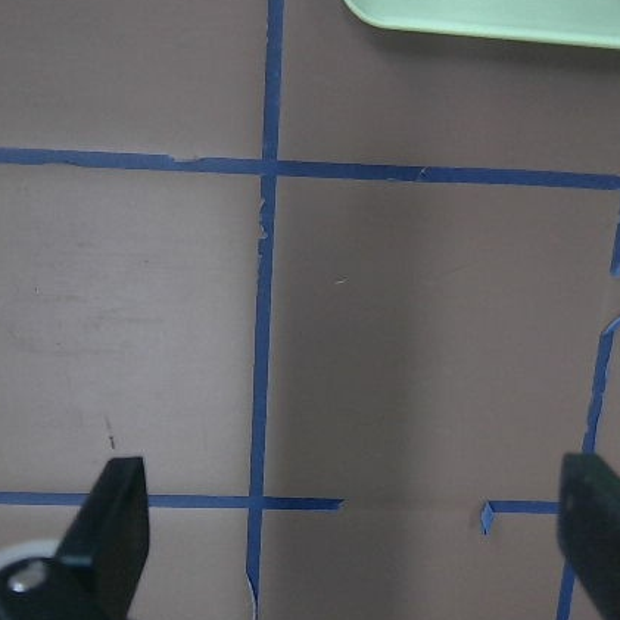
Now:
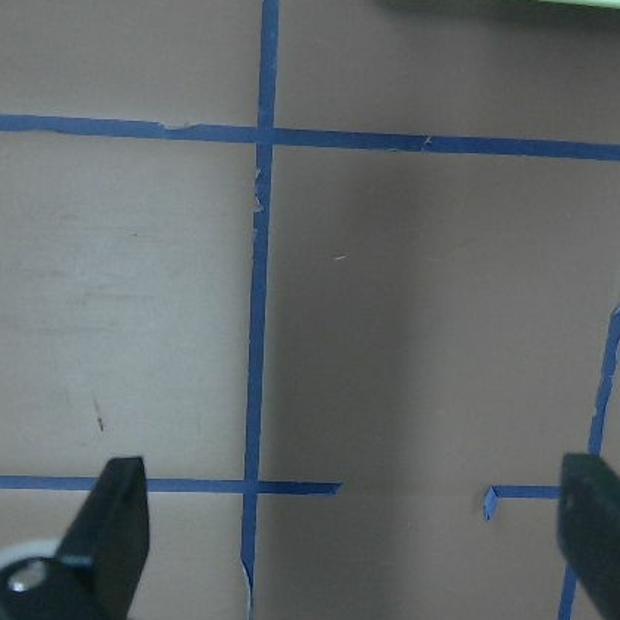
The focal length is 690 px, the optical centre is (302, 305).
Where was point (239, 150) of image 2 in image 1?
[244, 181]
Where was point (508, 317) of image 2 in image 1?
[502, 338]
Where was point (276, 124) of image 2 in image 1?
[279, 157]
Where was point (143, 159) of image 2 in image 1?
[154, 190]
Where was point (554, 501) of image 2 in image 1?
[548, 514]
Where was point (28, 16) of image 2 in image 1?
[47, 58]
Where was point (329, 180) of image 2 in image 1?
[329, 209]
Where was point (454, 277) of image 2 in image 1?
[449, 300]
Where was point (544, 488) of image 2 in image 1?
[538, 502]
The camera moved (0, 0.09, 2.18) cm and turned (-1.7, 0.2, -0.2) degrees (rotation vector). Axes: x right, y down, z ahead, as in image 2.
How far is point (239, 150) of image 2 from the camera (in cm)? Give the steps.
In image 1: (244, 181)
Lens distortion: small
Without the rotation = (244, 181) rotated by (1.7, -0.2, 0.2) degrees = (242, 159)
Parallax in y = 159 − 150 = 9 px, too small to triangulate
Estimated depth ≈ 41.9 cm
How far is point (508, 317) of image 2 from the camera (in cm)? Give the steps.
In image 1: (502, 338)
Lens distortion: small
Without the rotation = (502, 338) rotated by (1.7, -0.2, 0.2) degrees = (499, 318)
Parallax in x = 499 − 508 = -9 px, too small to triangulate
Estimated depth ≈ 45.5 cm
